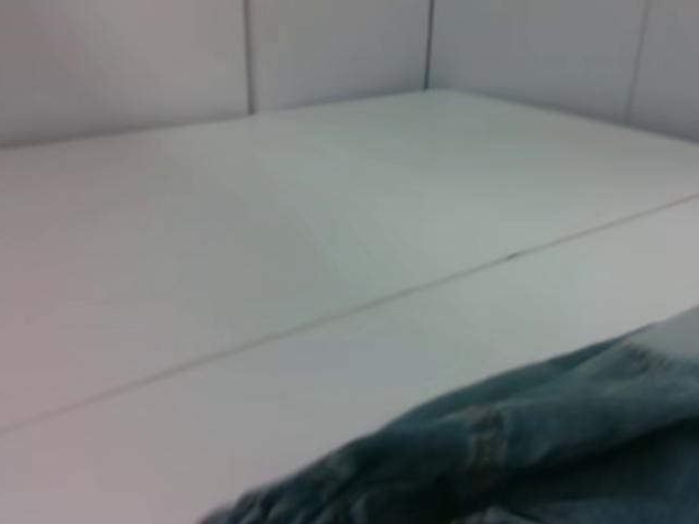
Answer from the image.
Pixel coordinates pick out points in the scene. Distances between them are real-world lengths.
<question>Work out how far point <407, 56> is from point <565, 56>. A rough figure will do.</question>
<answer>about 287 mm</answer>
<question>Point <565, 56> closer than point <609, 432>? Write 1 for yes and 0 for no.</question>
<answer>0</answer>
<question>What's the depth to point <47, 329>? A rough figure will do.</question>
<answer>about 439 mm</answer>
<question>what depth is point <224, 65> at
A rough figure will do.</question>
<answer>about 987 mm</answer>
